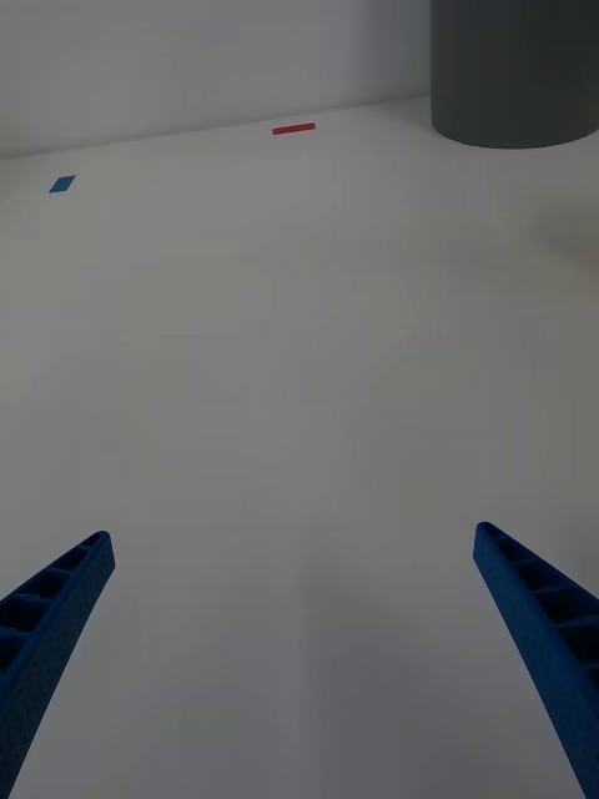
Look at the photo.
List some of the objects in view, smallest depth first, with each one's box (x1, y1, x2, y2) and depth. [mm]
- dark gray cylinder: [432, 0, 599, 149]; 384 mm
- blue tape piece: [50, 175, 76, 194]; 494 mm
- red tape strip: [272, 122, 316, 135]; 519 mm

